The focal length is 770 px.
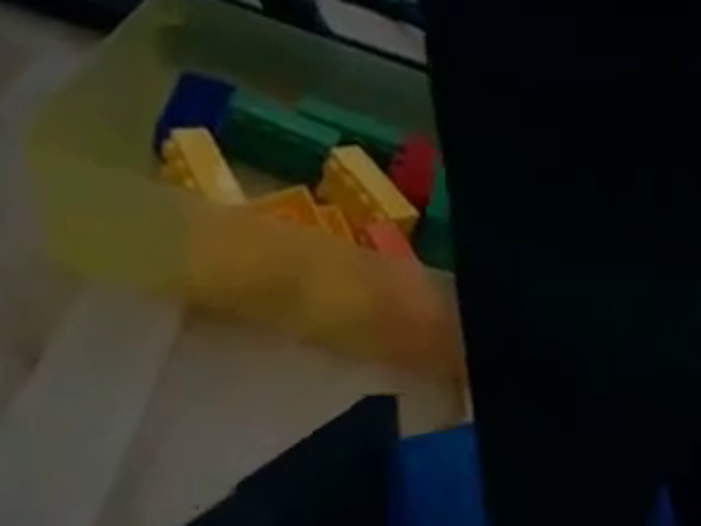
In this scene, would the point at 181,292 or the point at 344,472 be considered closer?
the point at 344,472

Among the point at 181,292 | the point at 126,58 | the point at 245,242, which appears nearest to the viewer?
the point at 245,242

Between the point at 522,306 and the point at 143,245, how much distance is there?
306mm

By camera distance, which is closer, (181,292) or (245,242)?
(245,242)

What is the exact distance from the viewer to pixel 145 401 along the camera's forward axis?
33.1 cm

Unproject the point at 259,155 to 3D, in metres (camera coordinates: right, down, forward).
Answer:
(-0.050, -0.061, 0.456)

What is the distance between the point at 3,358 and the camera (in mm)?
330

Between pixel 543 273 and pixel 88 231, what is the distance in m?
0.317

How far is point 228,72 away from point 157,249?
168 millimetres

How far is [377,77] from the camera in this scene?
18.79 inches

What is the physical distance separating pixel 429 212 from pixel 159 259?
0.144 metres

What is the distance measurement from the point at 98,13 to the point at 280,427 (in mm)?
335

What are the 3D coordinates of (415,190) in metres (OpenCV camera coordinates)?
(0.038, -0.040, 0.437)

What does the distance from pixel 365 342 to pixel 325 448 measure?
0.283m

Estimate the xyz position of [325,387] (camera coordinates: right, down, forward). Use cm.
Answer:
(-1.0, 5.7, 35.8)

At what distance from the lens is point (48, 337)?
0.344 metres

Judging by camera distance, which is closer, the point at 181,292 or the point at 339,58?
the point at 181,292

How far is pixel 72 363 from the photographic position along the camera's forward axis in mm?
337

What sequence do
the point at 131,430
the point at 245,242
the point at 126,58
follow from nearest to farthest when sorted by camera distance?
the point at 131,430 → the point at 245,242 → the point at 126,58

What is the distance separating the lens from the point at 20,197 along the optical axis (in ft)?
1.328

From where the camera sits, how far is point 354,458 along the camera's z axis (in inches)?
3.38

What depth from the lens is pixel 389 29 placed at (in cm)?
66.9

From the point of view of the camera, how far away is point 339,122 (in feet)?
1.544
